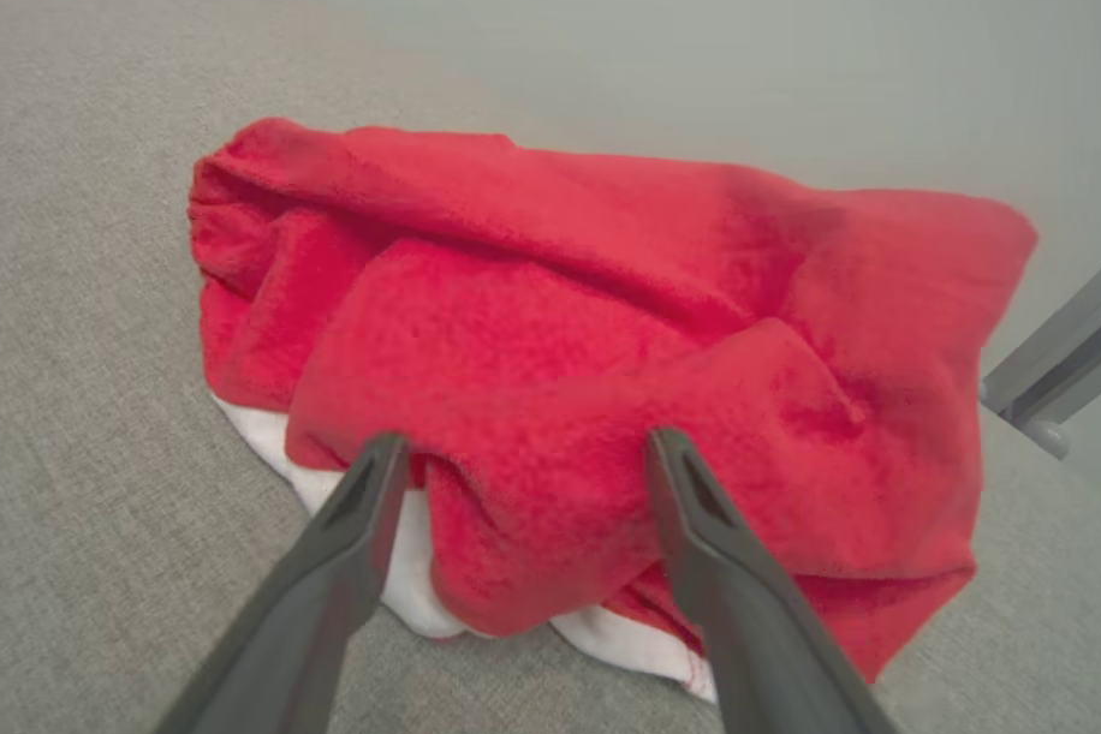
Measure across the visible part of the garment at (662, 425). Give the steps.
Physical size ≈ 18.3 cm
Opposite edges: (202, 365), (982, 468)
Apparent size = √((982 - 202)² + (468 - 365)²) = 787 px
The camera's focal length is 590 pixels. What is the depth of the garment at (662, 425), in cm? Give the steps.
Distance from the camera = focal length · physical size / apparent size = 590 · 18.3 / 787 = 13.7 cm
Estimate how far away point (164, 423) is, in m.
0.156
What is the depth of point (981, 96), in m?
0.416
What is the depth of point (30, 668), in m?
0.118
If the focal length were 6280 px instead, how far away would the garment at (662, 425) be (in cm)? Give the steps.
Distance from the camera = focal length · physical size / apparent size = 6280 · 18.3 / 787 = 146.0 cm
